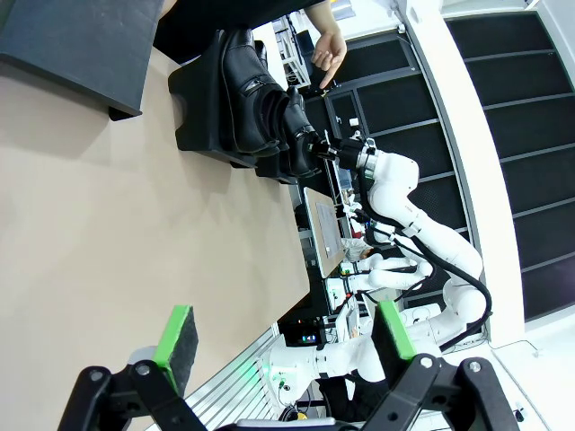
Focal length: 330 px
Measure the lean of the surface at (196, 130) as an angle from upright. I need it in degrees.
4
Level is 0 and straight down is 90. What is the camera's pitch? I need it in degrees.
15
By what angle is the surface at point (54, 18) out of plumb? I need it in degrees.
78
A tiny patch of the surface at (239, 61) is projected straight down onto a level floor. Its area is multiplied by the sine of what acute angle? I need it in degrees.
24
